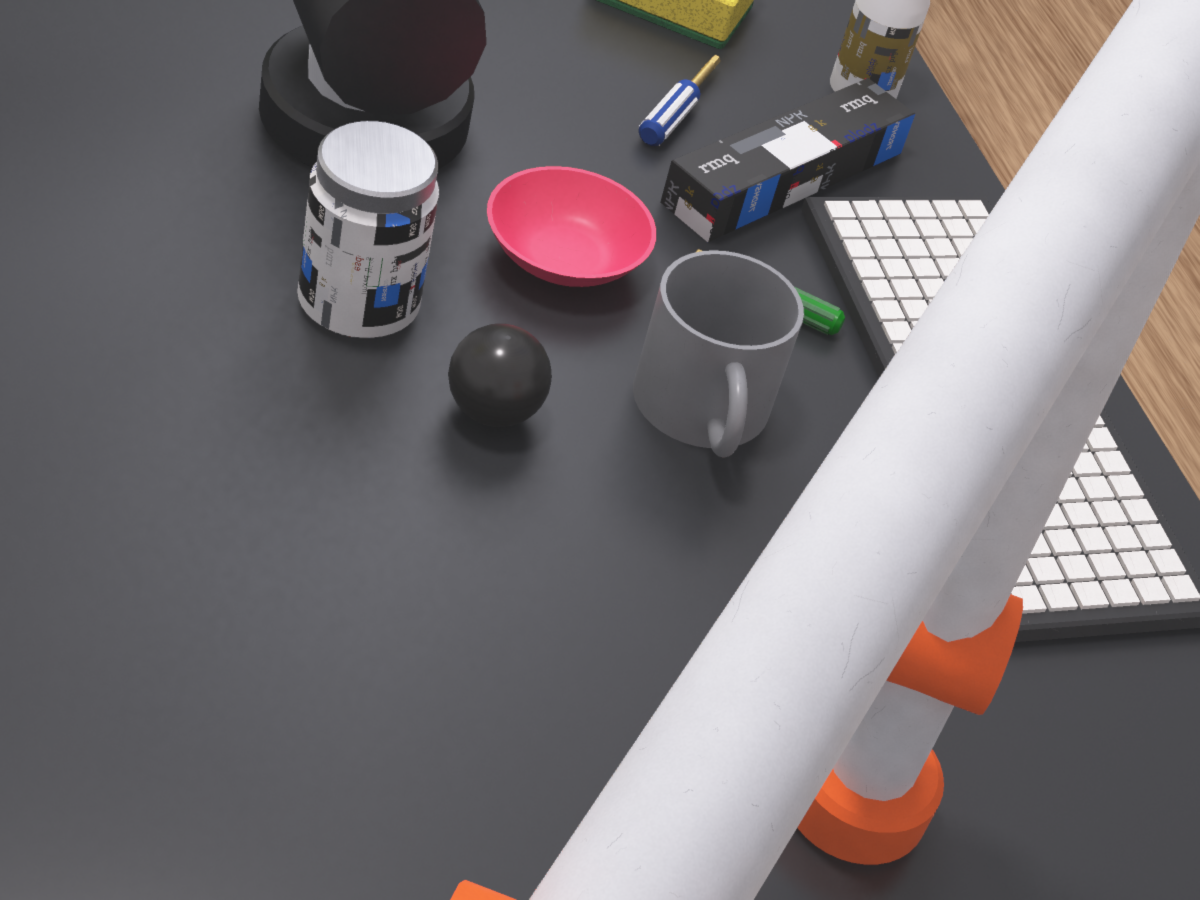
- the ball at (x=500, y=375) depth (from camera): 107 cm
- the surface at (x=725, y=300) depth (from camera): 116 cm
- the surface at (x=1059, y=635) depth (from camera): 108 cm
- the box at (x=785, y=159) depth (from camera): 128 cm
